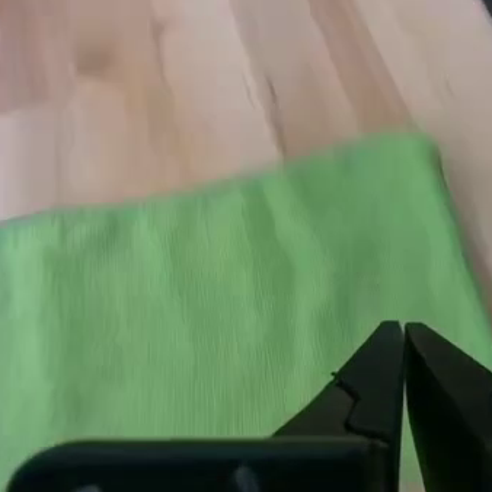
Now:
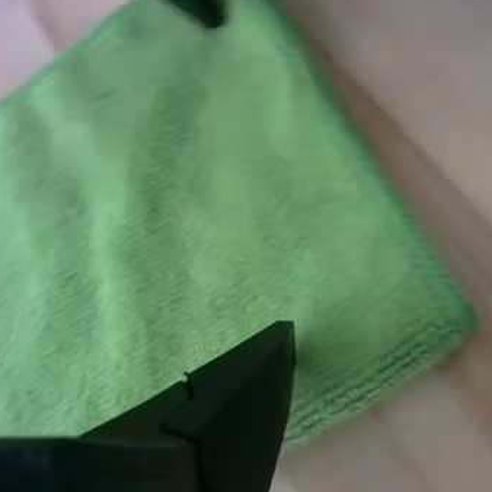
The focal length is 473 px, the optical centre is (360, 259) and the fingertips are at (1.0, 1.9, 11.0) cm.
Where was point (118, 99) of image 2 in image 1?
[331, 220]
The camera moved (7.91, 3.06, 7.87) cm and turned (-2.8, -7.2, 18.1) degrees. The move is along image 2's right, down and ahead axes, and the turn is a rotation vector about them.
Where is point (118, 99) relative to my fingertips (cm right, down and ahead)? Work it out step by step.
In image 1: (331, 220)
Lens distortion: small
With the camera's turn undone = (331, 220) rotated by (2.8, 7.2, -18.1) degrees = (375, 199)
Parallax in x = 375 − 118 = 257 px
Pixels from centre = 375 − 360 = 15 px
Depth = (focal length × move right − pixels from centre × move ahead) ÷ parallax = (473 × 7.91 − 15 × 7.87) ÷ 257 = (3741.43 − 118.05) ÷ 257 = 3623.38 ÷ 257 = 14.1 cm
Right of the camera = (x − centre x) × depth ÷ focal length = (118 − 360) × 14.1 ÷ 473 = -7.2 cm
Down from the camera = (y − centre y) × depth ÷ focal length = (99 − 259) × 14.1 ÷ 473 = -4.8 cm
From the fingertips = (right, down, depth) − fingertips = (-7.2, -4.8, 14.1) − (1.0, 1.9, 11.0) = (-8.2, -6.7, 3.1) cm
Would the fingertips close on that exact spot? no
